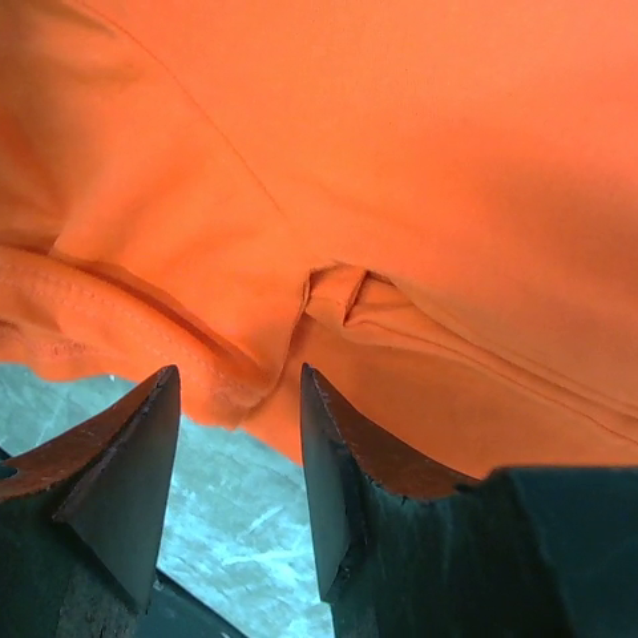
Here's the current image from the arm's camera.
Question: How far are the tips of the gripper jaws from the orange cloth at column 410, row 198? A rough figure will do.
Answer: 0.07 m

